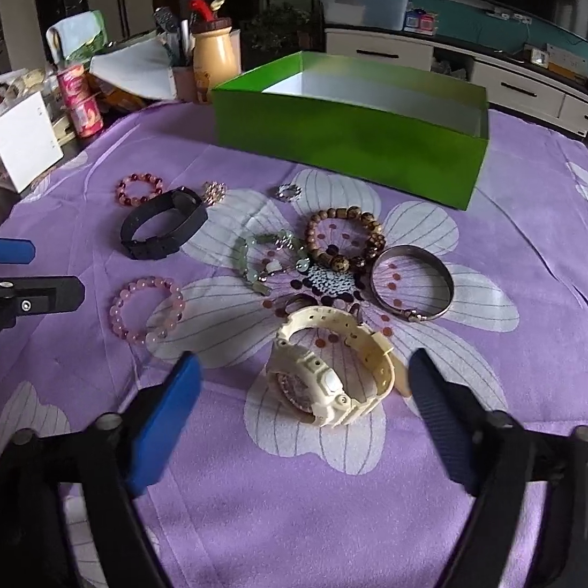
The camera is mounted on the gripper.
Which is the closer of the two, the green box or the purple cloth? purple cloth
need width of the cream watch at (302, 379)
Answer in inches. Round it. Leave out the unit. 2
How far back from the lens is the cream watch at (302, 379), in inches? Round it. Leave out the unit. 5
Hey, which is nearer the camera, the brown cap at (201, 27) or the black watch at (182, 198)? black watch
